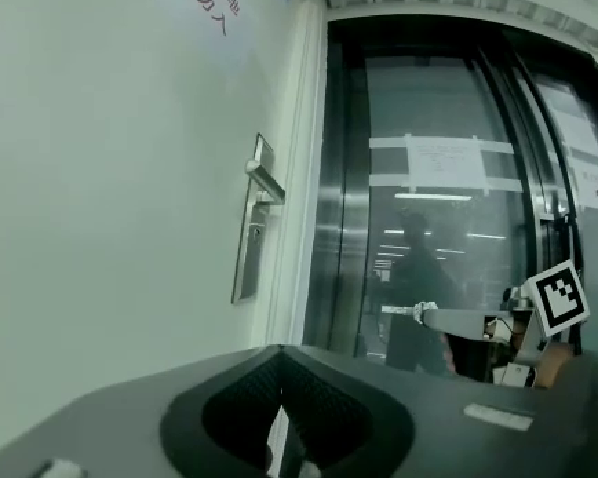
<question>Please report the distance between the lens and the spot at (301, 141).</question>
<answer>509 millimetres</answer>
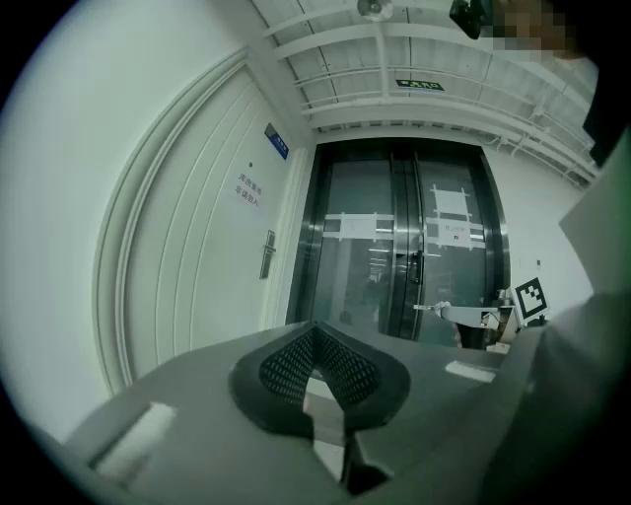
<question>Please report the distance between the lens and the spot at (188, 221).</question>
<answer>482 millimetres</answer>
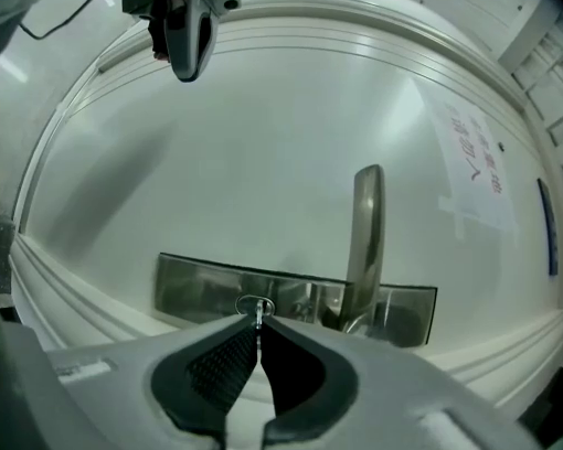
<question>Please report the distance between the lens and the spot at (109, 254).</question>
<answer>175 millimetres</answer>
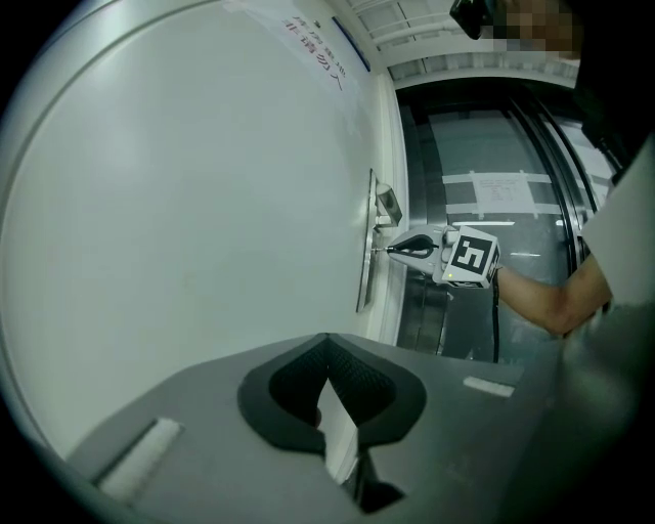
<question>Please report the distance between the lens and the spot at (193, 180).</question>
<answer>80 millimetres</answer>
